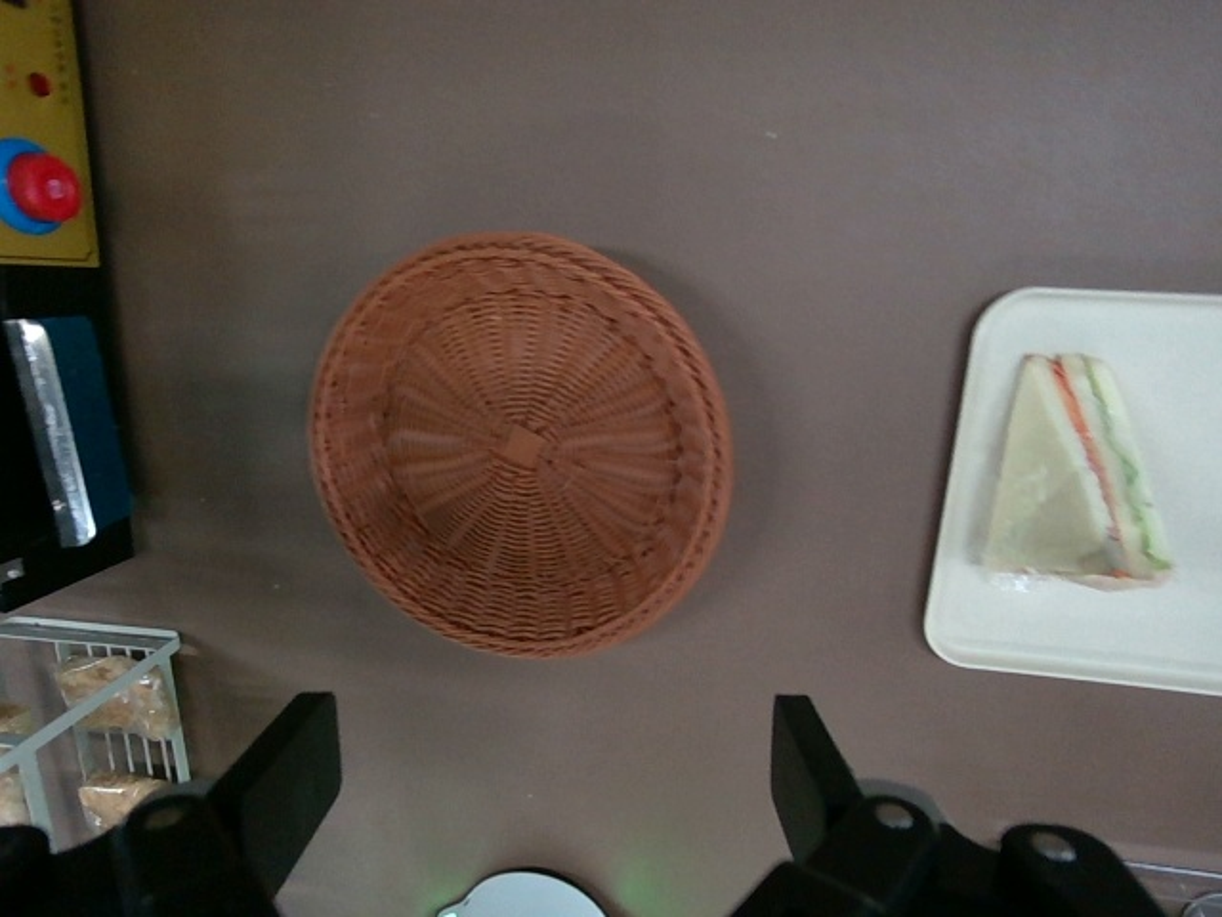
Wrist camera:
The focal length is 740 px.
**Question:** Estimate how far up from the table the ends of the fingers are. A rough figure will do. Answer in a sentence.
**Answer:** The fingertips are 375 millimetres off the table.

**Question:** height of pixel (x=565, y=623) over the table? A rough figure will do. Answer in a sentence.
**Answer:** Relative to the table, the height of pixel (x=565, y=623) is 41 millimetres.

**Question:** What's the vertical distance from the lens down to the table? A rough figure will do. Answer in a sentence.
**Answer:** The lens's height over the table is 513 millimetres.

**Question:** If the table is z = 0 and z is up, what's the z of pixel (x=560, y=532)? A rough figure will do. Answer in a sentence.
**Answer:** Measured up from the table, pixel (x=560, y=532) is at 16 millimetres.

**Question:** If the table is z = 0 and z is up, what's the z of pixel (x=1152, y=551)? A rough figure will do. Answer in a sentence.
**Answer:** Measured up from the table, pixel (x=1152, y=551) is at 29 millimetres.

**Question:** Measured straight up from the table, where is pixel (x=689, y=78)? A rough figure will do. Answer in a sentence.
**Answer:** Relative to the table, the height of pixel (x=689, y=78) is 0 millimetres.

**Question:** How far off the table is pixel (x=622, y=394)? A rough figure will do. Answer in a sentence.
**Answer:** Measured up from the table, pixel (x=622, y=394) is at 16 millimetres.

